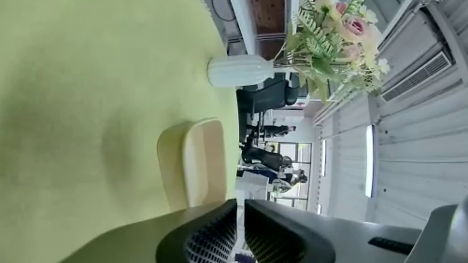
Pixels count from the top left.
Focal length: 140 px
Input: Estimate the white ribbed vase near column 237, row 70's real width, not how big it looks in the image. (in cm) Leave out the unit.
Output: 6.0
